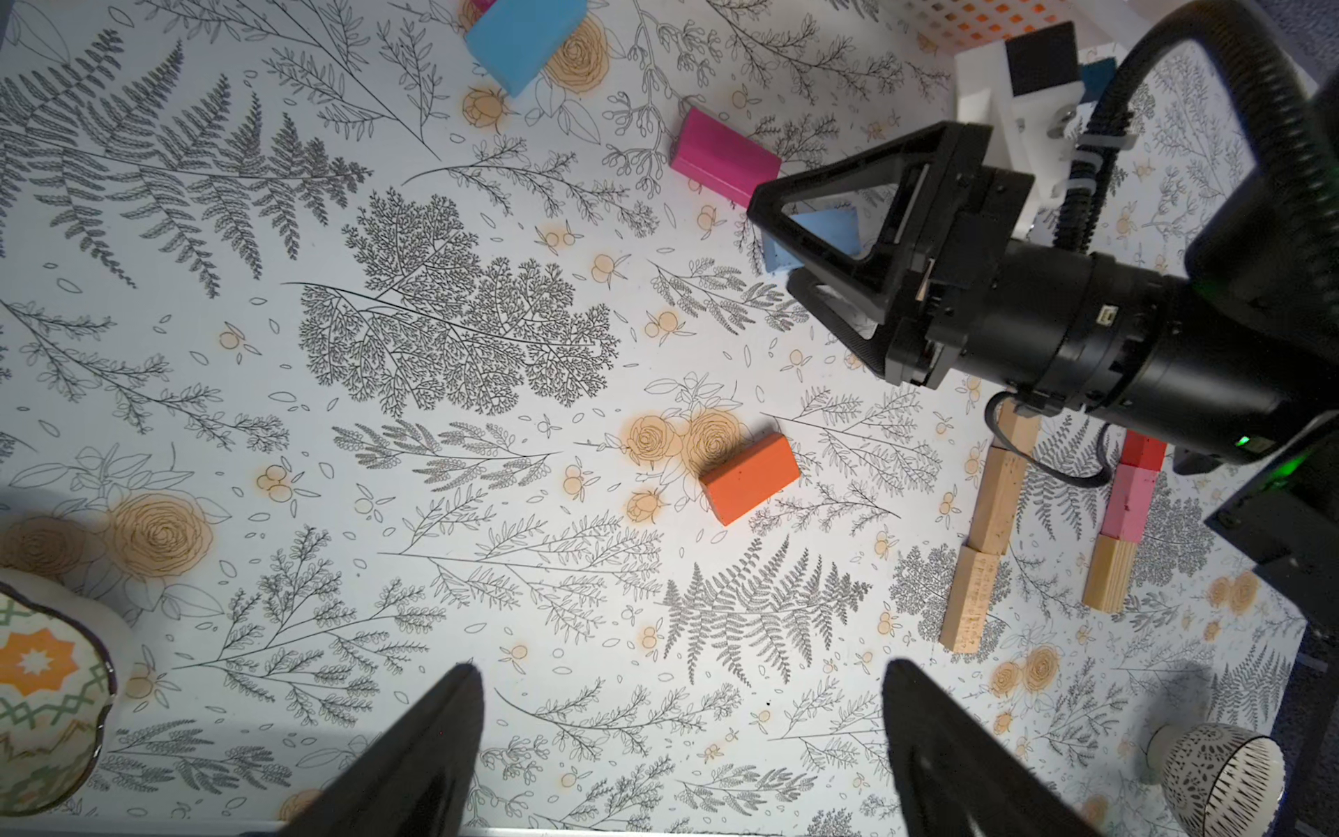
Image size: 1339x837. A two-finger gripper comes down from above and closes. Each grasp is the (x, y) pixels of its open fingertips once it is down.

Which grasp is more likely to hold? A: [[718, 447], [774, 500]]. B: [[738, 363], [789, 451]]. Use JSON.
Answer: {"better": "A", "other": "finger_hits_object"}

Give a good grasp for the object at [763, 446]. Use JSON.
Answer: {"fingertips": [[730, 439], [762, 510]]}

